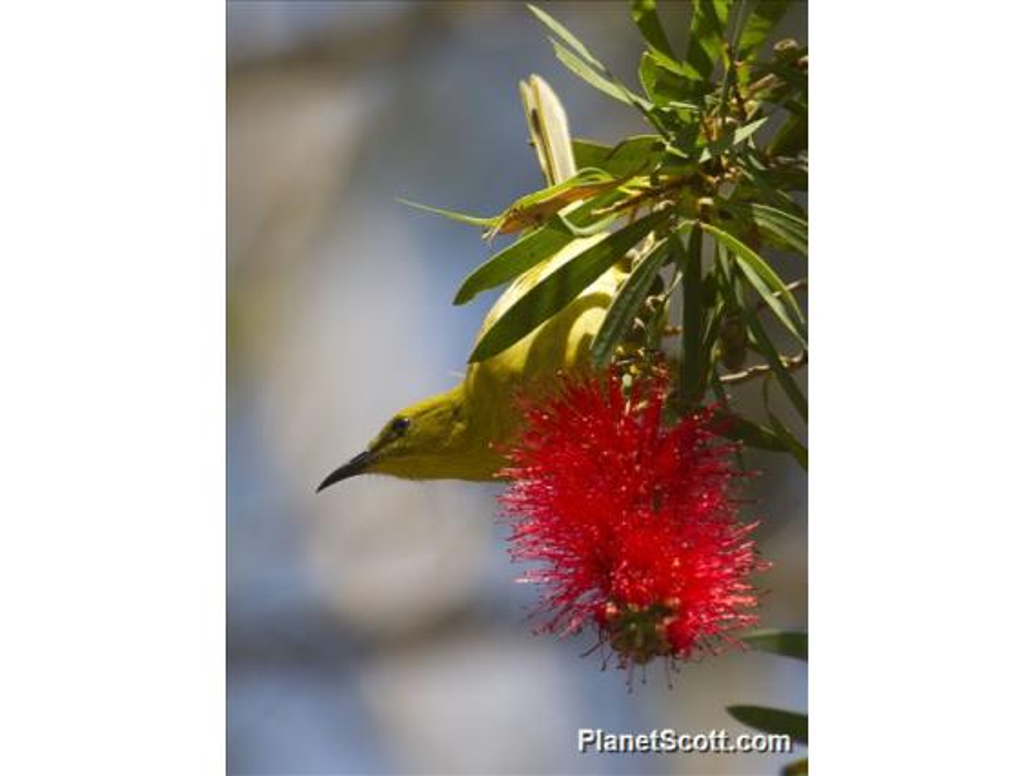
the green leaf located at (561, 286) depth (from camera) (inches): 23.3
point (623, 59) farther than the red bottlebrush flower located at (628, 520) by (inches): 3.6
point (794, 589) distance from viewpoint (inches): 25.2
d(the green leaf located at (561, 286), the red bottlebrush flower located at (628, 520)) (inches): 2.6
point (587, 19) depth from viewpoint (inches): 26.9
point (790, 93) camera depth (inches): 23.6
